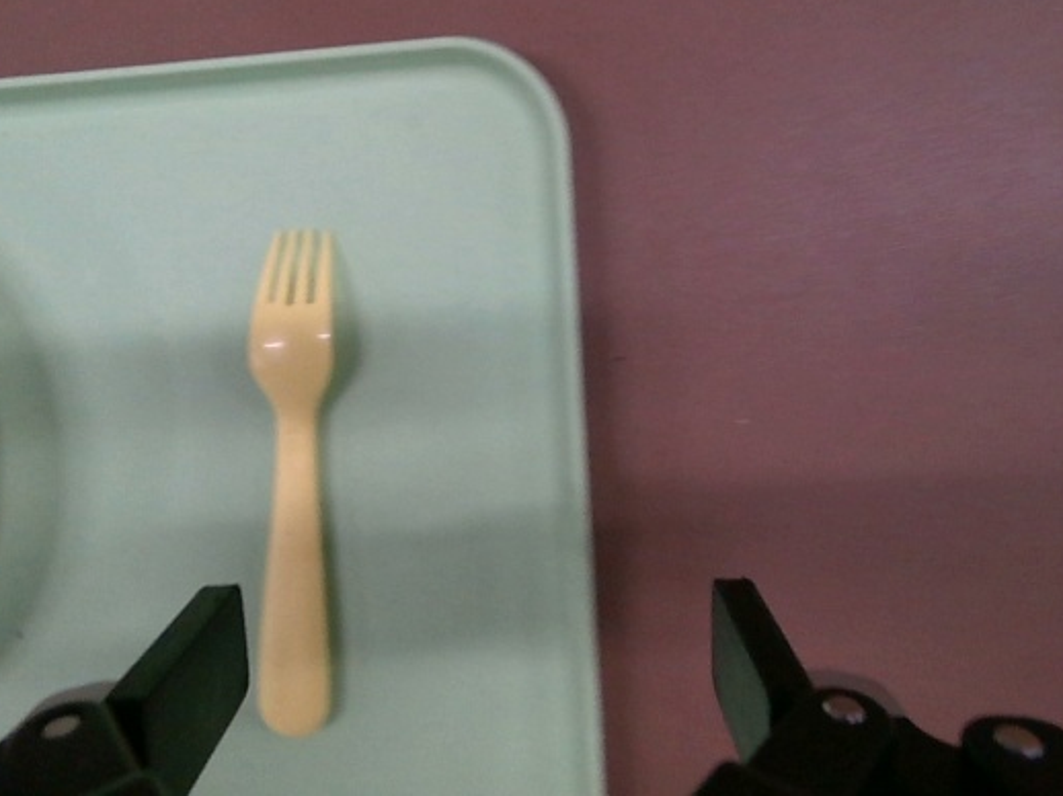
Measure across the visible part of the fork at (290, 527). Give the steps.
True span ≈ 15.3 cm
Endpoints: (290, 232), (290, 735)
Span in pixels = 735 − 232 = 503 px
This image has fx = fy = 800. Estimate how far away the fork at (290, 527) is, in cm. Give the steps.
Distance = focal length × true span / span in pixels = 800 × 15.3 / 503 = 24.3 cm
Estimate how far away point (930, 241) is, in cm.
22.6
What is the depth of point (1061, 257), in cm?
22.2
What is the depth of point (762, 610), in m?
0.133
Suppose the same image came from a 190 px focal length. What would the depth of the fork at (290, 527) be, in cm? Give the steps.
Distance = focal length × true span / span in pixels = 190 × 15.3 / 503 = 5.8 cm
